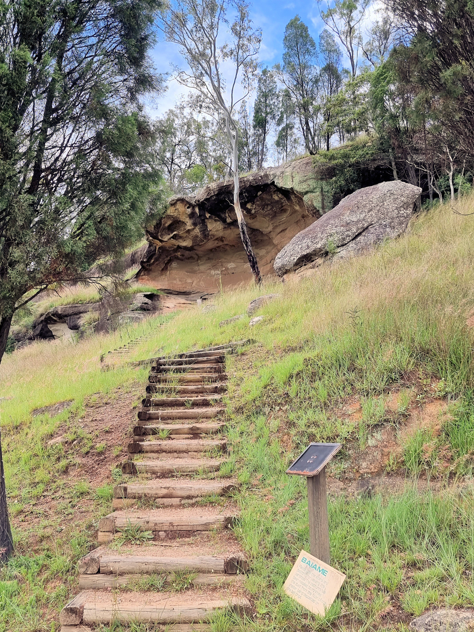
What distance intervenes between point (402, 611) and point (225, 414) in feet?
12.4

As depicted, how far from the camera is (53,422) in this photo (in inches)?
315

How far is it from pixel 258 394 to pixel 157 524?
2450 millimetres

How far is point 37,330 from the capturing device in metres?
21.0

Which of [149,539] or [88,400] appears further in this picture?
[88,400]

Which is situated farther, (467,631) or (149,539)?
(149,539)

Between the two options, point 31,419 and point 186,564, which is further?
point 31,419

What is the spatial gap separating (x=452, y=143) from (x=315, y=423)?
12.3ft

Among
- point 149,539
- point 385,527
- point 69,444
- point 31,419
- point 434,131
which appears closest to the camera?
point 385,527

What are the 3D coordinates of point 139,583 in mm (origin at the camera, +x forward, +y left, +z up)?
(3650, 817, -2226)

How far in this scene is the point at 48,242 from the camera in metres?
4.34

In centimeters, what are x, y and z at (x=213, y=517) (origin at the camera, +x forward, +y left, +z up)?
(433, 24, -197)

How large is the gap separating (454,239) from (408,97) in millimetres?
4048

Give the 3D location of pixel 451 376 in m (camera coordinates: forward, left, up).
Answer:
(5.02, -2.34, -0.66)

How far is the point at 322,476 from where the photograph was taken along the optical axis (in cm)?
303

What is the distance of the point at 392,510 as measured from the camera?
12.3 feet

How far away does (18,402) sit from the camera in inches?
377

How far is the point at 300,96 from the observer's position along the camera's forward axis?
95.2 ft

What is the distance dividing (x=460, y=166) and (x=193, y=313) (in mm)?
8574

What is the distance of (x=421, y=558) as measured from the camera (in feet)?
10.9

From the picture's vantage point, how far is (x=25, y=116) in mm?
4408

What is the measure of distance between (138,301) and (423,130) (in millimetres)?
14683

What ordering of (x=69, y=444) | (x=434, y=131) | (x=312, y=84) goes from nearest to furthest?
(x=434, y=131), (x=69, y=444), (x=312, y=84)
